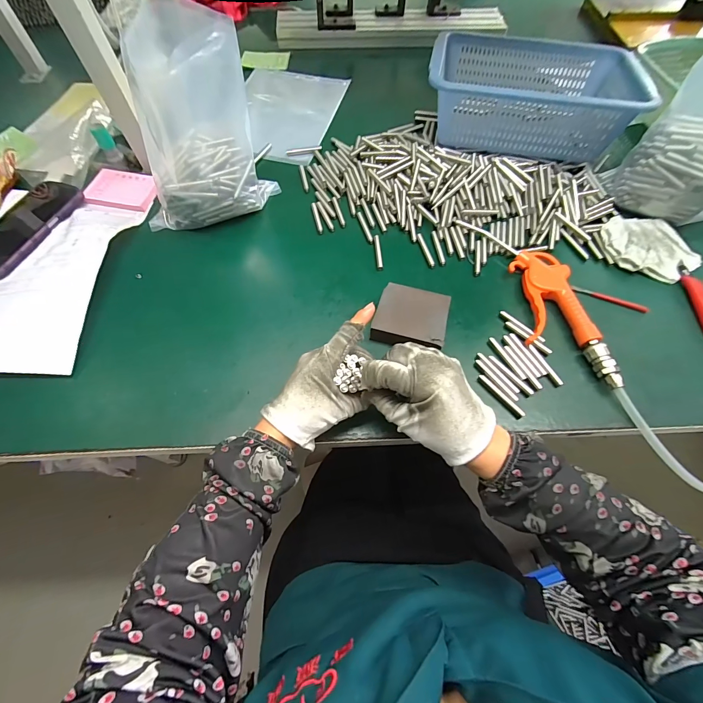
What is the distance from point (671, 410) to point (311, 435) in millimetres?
385

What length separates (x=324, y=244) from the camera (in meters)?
0.476

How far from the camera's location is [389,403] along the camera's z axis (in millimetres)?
296

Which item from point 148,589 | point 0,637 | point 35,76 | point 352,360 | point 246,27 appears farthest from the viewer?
point 0,637

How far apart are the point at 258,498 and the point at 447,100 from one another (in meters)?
0.573

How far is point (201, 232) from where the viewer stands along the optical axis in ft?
1.633

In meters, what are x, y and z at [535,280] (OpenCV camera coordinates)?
(0.226, -0.087, 0.421)

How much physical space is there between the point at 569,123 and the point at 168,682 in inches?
28.66

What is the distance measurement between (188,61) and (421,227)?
1.064 ft

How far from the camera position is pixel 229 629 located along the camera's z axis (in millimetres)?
248

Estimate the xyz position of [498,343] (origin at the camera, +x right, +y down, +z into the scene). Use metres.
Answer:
(0.170, -0.010, 0.396)

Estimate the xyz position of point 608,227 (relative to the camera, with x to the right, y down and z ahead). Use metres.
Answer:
(0.350, -0.169, 0.467)

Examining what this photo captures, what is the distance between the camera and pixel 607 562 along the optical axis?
0.835 ft

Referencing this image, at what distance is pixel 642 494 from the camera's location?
108.5cm

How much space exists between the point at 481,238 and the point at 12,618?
7.129 feet

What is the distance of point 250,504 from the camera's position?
269mm

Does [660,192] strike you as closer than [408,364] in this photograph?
No

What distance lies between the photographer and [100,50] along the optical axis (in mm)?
407

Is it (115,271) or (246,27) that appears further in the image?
(246,27)

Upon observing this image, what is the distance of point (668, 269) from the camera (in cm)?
45.6

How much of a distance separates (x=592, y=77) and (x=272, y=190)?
0.564 metres

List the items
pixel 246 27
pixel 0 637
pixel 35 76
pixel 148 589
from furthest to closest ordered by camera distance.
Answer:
pixel 0 637
pixel 246 27
pixel 35 76
pixel 148 589

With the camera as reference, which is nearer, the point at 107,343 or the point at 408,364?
the point at 408,364
